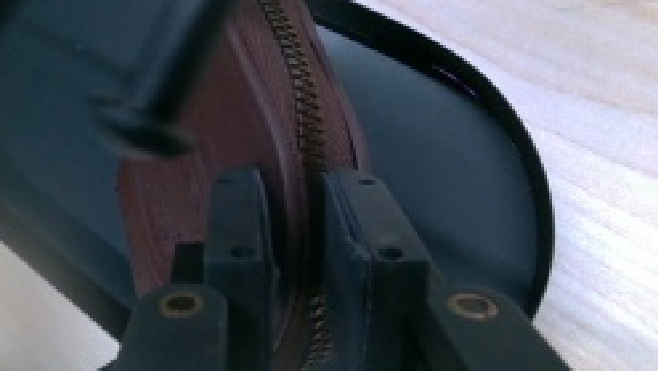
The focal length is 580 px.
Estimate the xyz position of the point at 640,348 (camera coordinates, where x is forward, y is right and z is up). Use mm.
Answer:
(201, 98, -52)

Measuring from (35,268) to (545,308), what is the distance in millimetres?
210

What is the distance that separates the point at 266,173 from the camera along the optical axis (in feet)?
0.389

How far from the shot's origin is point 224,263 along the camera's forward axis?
0.251 feet

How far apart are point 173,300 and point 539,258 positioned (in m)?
0.165

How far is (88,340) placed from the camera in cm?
24.7

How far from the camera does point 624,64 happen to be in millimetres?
214

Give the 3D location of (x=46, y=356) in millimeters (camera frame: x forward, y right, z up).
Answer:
(250, -130, -79)

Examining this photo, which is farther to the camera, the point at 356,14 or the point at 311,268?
the point at 356,14

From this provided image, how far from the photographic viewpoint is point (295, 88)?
0.125 m

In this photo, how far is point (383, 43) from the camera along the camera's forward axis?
0.233m

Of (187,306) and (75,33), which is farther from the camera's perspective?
(75,33)

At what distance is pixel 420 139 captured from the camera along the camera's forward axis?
22.5cm

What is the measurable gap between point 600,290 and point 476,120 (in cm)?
7.0

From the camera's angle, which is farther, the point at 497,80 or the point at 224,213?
the point at 497,80

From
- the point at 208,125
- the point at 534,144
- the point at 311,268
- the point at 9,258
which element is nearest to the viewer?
the point at 311,268

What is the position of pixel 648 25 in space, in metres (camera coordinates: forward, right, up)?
(0.214, 0.108, 0.055)

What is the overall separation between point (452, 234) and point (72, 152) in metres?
0.176

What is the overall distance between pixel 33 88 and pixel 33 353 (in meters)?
0.131

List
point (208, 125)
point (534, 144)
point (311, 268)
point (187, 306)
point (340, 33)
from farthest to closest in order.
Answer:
point (340, 33)
point (534, 144)
point (208, 125)
point (311, 268)
point (187, 306)

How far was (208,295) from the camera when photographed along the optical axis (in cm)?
7.3

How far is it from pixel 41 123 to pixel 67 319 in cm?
9.8

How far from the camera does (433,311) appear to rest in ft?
0.239
